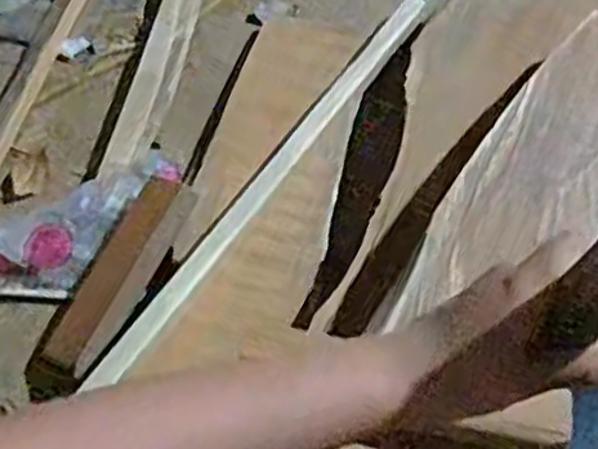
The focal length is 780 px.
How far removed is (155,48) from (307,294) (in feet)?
1.069

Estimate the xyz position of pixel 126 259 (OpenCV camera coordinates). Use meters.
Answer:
(-0.152, 0.029, 0.720)

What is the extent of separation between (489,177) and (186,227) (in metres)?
0.279

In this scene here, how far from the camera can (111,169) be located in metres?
0.770

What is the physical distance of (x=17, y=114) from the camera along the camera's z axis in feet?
2.678

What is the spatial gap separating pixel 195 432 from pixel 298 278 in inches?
14.06

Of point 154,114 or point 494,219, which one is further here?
point 154,114

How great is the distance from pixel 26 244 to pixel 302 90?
298 millimetres

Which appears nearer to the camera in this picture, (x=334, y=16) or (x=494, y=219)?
(x=494, y=219)

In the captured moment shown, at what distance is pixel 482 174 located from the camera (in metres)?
0.607

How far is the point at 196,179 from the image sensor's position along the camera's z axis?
0.746 m

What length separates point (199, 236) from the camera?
714mm

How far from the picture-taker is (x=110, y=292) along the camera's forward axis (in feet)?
2.340

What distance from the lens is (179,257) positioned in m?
0.710

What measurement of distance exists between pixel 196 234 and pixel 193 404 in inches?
14.60

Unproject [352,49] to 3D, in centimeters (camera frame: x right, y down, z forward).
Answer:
(5.8, -18.8, 81.4)

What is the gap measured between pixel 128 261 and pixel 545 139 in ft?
1.253

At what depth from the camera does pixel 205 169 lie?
752 millimetres

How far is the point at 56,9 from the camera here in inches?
34.98

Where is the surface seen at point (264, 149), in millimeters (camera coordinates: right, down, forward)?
(-31, -74, 743)
